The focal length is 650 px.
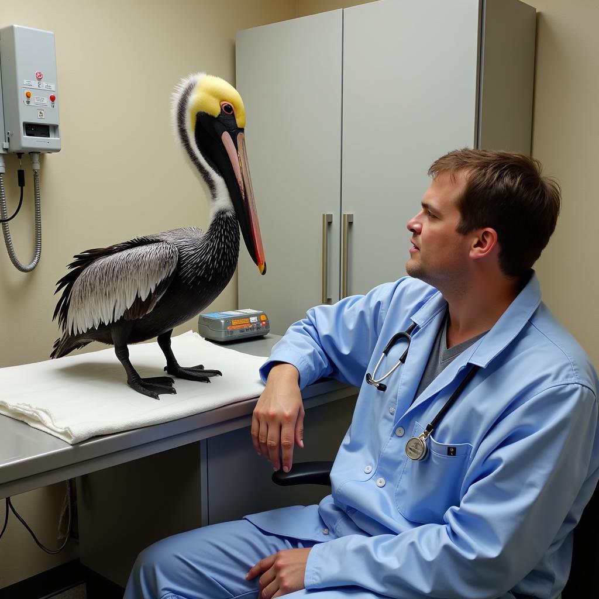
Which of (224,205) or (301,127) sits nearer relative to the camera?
(224,205)

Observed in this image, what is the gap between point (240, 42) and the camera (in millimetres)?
2713

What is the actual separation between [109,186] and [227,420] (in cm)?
133

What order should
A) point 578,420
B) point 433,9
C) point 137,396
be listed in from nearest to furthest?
point 578,420 < point 137,396 < point 433,9

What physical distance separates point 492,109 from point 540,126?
35 centimetres

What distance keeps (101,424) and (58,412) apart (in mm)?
131

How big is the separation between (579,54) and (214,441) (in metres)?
1.86

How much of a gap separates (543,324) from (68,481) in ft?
5.80

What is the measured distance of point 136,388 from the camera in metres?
1.44

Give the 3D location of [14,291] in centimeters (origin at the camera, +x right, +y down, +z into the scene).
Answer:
(-95, -3, 216)

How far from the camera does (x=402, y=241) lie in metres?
2.33

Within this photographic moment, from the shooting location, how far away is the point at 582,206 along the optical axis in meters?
2.34

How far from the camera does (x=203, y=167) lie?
58.1 inches

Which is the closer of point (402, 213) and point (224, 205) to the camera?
point (224, 205)

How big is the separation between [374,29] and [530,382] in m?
1.65

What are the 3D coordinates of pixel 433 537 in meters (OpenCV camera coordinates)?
(0.23, 0.40, 1.10)

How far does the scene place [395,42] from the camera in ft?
7.41

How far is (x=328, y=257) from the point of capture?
2541 mm

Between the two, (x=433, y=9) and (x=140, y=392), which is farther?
(x=433, y=9)

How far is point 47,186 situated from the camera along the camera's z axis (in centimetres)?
222

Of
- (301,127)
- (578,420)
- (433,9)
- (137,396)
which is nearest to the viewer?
(578,420)

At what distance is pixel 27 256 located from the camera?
219 centimetres

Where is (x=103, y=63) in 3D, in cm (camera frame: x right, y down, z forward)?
(-71, -86, 236)
